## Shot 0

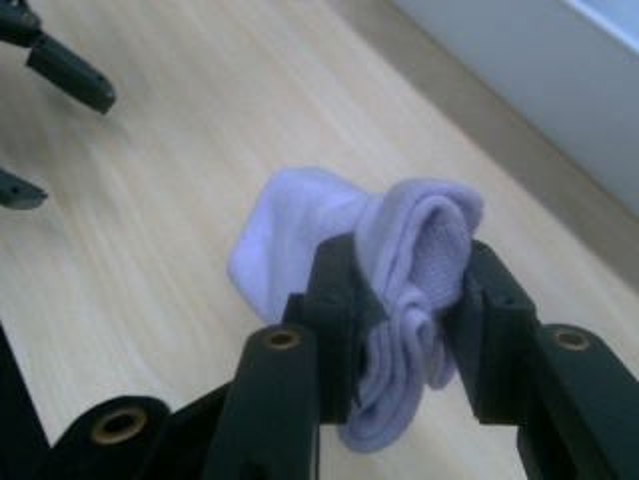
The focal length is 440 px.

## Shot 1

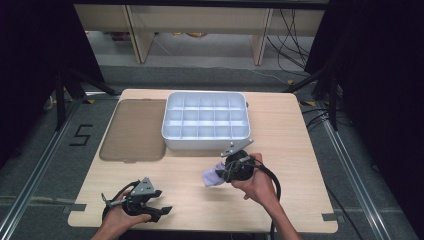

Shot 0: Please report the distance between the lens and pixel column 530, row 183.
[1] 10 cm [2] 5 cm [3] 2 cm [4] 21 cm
[4]
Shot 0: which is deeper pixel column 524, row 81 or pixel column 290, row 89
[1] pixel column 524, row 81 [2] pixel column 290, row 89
[2]
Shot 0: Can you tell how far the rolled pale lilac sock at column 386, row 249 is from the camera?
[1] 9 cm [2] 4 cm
[1]
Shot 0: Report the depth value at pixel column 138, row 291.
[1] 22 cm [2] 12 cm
[1]
